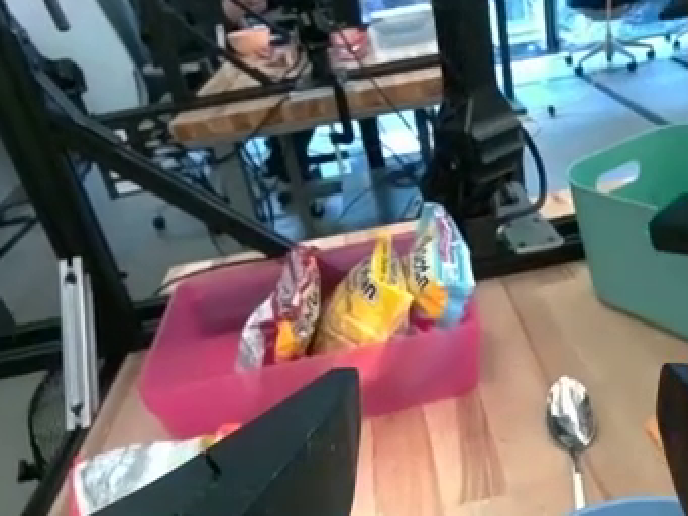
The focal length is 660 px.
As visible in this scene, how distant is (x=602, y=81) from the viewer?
4269 millimetres

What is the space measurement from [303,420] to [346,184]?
9.931 ft

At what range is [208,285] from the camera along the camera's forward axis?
0.634 metres

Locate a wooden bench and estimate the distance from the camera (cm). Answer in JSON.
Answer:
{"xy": [485, 436], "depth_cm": 45.3}

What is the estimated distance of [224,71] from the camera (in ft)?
6.927

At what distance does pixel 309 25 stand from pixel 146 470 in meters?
1.374

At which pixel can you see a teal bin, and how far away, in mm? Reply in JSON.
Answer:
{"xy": [686, 293], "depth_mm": 460}

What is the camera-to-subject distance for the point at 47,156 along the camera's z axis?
0.598 metres

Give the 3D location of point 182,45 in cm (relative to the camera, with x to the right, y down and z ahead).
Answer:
(-40.9, -55.6, 185.2)

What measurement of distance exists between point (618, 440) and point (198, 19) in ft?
7.827

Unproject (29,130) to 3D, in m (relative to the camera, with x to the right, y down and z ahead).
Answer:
(-0.249, -0.102, 0.588)

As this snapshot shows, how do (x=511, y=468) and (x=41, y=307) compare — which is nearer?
(x=511, y=468)

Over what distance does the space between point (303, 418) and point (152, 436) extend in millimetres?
498

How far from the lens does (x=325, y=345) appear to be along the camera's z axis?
517 millimetres

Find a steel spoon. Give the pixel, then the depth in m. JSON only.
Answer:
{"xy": [571, 416], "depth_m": 0.423}

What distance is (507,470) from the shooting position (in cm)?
41.8

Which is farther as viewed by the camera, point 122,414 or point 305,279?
point 122,414

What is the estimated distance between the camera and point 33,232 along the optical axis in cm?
385.1

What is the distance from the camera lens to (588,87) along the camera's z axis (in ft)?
13.711

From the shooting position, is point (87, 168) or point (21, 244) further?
point (21, 244)
